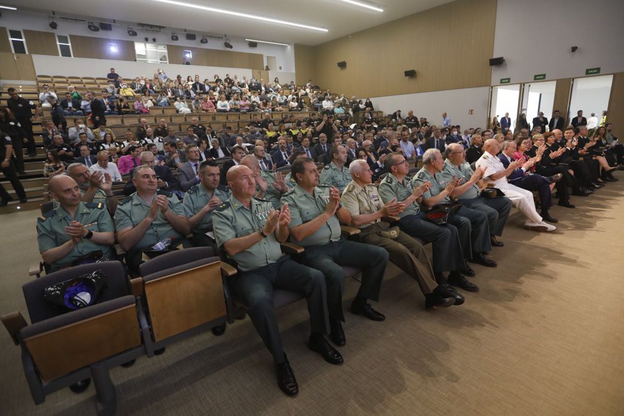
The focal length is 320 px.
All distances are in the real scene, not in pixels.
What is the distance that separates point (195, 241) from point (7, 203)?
5938 mm

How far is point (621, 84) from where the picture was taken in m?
8.34

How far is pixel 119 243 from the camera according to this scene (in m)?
2.27

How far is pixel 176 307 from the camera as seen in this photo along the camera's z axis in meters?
1.62

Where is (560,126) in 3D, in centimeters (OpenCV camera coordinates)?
(738, -243, 941)

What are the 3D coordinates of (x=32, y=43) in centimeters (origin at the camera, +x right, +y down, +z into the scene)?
(-1012, -593, 1144)

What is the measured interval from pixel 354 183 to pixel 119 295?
1.77 metres

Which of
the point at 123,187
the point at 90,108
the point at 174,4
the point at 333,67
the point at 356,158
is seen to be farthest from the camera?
the point at 333,67

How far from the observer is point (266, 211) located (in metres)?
2.13

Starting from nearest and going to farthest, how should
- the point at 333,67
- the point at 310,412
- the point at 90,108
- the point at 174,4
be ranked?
the point at 310,412
the point at 90,108
the point at 174,4
the point at 333,67

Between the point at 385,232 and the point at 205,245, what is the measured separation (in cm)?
143

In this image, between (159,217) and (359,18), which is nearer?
(159,217)

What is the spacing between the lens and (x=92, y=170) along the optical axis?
4.68 metres

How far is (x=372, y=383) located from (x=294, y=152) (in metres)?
4.05

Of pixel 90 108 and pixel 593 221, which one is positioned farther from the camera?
pixel 90 108

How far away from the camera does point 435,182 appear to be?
3.03 m

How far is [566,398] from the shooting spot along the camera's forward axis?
62.2 inches

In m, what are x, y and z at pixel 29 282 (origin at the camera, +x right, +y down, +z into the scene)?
(-1.30, 0.34, 1.45)

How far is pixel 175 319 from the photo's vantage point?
1.63 m

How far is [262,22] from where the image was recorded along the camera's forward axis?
1249 centimetres

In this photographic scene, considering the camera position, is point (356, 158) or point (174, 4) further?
point (174, 4)

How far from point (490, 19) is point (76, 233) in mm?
12816

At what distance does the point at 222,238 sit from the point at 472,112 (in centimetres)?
1182
